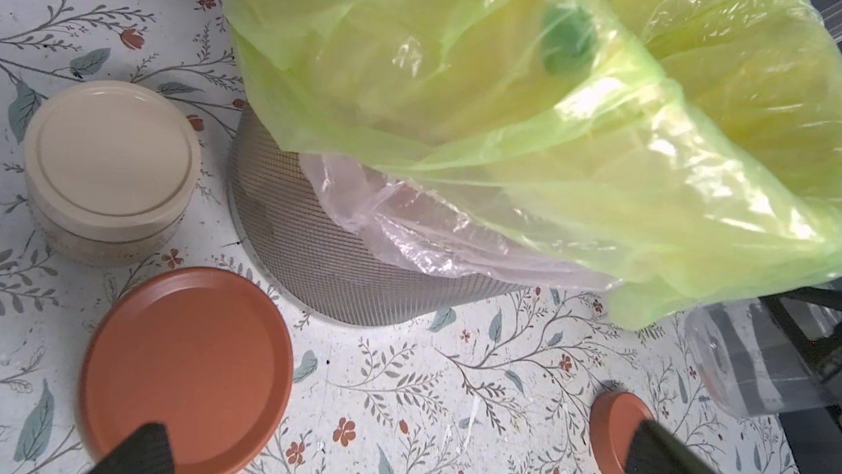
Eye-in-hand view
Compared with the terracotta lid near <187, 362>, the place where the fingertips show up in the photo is lower.
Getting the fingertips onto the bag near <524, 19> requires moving 2.9cm right, 7.1cm up and 4.8cm forward.
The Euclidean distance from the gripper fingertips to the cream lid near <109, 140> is 21.7cm.
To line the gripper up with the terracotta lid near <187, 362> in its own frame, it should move 8.4cm left and 5.7cm down.
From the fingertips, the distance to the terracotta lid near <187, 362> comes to 12.6cm.
